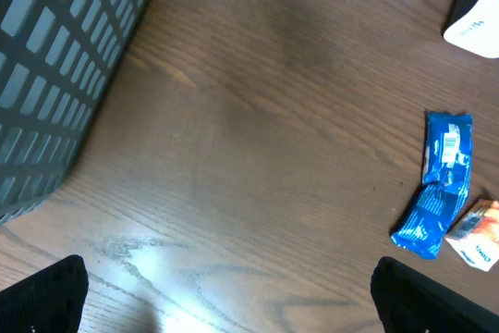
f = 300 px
Question: What is the current distance between the fingertips and the blue packet in millimetres?
Answer: 385

